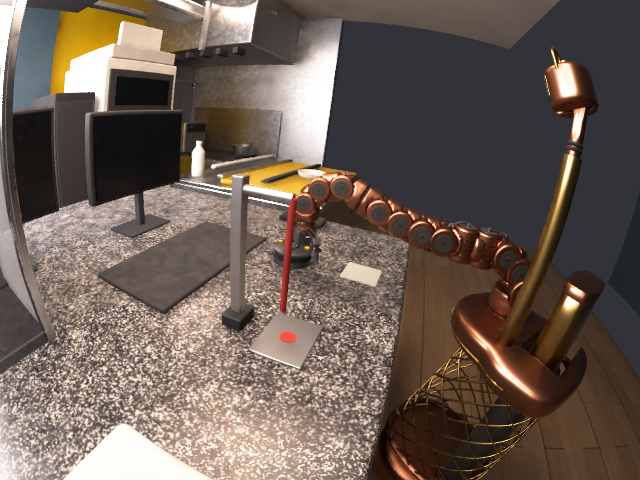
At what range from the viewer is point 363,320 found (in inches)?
34.04

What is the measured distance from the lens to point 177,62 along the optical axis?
360.2cm

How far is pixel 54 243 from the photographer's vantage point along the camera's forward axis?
0.96 meters

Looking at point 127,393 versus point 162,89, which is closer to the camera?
point 127,393

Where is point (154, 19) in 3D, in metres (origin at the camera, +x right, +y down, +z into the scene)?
(-2.248, -2.995, 2.841)

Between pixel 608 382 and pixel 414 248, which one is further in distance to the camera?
pixel 414 248

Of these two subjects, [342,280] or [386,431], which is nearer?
[342,280]

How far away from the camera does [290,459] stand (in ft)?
1.42

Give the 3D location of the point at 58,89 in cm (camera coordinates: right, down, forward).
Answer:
(-295.5, -170.0, 214.7)

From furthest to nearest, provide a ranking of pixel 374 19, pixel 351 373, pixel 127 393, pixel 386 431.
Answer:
pixel 374 19
pixel 386 431
pixel 351 373
pixel 127 393

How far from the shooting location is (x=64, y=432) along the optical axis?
33.6cm

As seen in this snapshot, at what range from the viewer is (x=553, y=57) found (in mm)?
431

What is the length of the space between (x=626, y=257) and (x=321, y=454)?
6.05 meters

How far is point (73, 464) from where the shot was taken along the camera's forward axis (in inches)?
11.38

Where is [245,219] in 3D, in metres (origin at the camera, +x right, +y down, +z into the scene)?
(-0.171, -0.047, 0.671)

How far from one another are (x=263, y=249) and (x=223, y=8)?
3118 mm

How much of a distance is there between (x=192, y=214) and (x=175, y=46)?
2903 millimetres

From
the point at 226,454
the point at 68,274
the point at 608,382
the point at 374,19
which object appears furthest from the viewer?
the point at 374,19

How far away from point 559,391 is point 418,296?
229.8cm

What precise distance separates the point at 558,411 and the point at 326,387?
2.07 meters

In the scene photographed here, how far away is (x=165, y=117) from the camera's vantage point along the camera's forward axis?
1.20 m

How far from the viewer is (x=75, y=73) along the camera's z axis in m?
1.87

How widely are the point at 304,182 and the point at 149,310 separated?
1814mm
